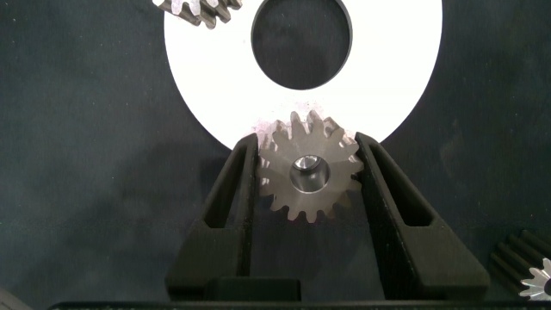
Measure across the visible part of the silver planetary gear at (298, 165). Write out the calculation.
Actual size ≈ 3.8 cm
Edge pixels: (260, 164), (362, 169)
Apparent size = √((362 - 260)² + (169 - 164)²) = 102 px
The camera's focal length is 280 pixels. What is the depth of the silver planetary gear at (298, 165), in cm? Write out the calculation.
Depth = focal length · actual size / apparent size = 280 · 3.8 / 102 = 10.4 cm
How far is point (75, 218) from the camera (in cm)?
17.8
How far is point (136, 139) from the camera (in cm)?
16.2
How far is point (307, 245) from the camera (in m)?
0.18
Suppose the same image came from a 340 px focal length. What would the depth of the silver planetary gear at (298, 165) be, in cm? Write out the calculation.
Depth = focal length · actual size / apparent size = 340 · 3.8 / 102 = 12.7 cm
